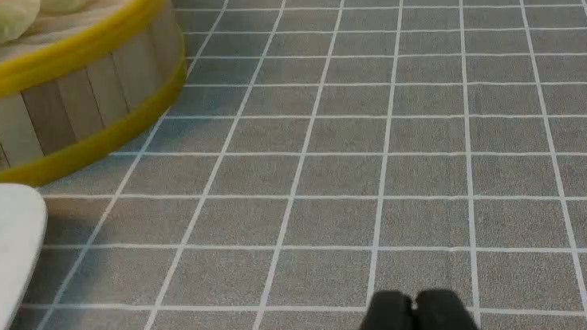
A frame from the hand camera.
What distance separates pixel [100, 156] from the camera?

42.6 cm

If I'm looking through this camera, how far away is pixel [189, 146]?

42.5 cm

Give the depth of pixel [163, 223] relative to the camera.

37.3 cm

What is the distance between the camera and pixel [244, 152]?

41.5 cm

Is pixel [518, 220] out past 20 cm from the camera?

Yes

